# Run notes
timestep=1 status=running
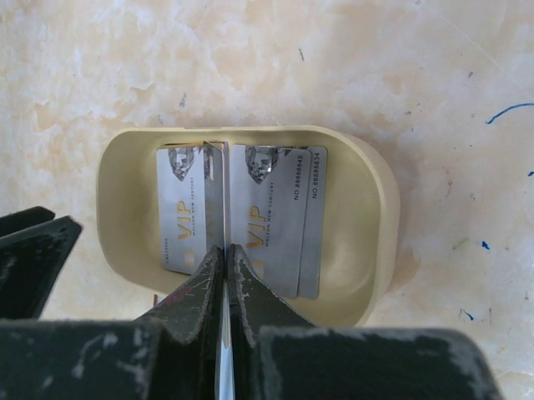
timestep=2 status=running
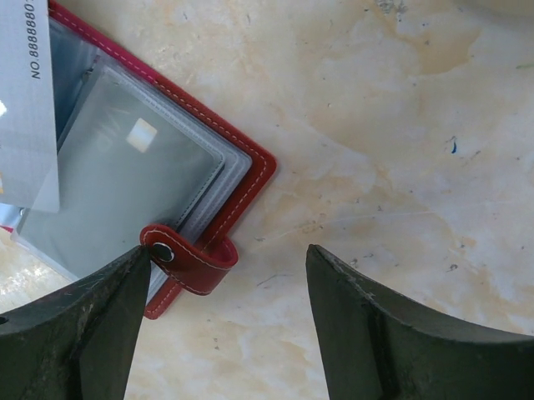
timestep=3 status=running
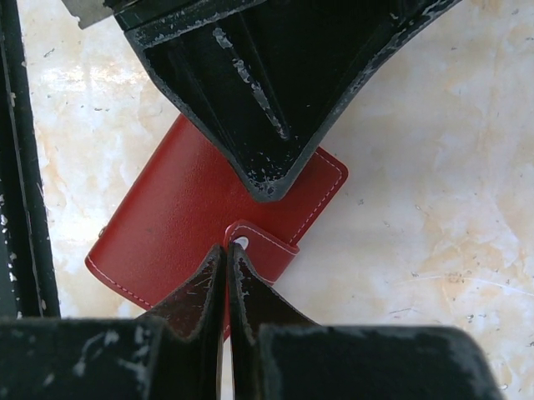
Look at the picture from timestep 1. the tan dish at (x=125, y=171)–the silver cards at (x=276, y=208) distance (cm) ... 11.4
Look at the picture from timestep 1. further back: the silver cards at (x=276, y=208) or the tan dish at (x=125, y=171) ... tan dish
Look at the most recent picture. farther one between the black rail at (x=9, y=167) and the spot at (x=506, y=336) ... spot at (x=506, y=336)
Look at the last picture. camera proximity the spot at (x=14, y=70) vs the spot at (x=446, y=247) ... spot at (x=14, y=70)
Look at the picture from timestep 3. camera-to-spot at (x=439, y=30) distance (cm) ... 17.0
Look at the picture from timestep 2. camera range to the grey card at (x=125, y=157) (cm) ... 13.4
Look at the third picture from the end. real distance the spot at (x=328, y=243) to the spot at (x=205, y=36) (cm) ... 15.4
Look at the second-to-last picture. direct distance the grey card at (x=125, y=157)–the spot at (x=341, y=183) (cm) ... 8.5
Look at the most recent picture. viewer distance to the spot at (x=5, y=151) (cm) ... 16.0
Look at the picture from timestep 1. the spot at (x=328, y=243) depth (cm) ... 19.9
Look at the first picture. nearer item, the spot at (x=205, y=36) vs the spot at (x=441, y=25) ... spot at (x=441, y=25)
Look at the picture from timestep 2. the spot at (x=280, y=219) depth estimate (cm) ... 15.5
